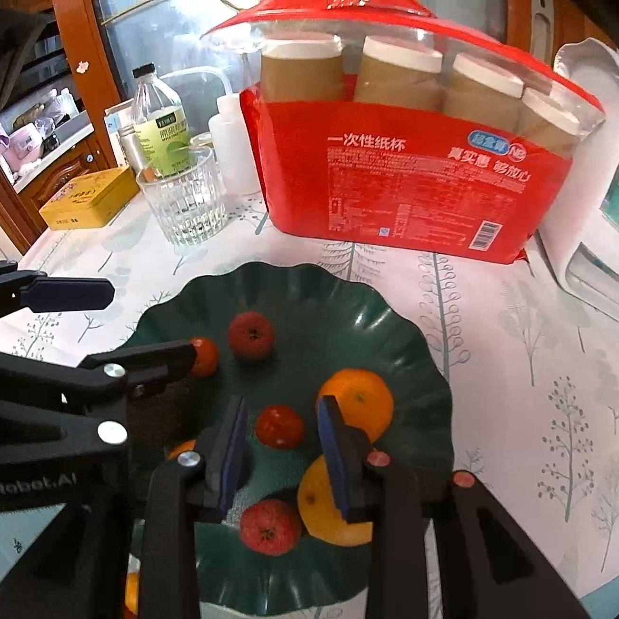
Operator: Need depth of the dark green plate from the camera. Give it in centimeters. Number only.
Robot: 20.9
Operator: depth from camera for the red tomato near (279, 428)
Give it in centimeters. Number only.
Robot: 15.4
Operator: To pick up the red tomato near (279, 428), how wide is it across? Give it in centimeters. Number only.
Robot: 2.8
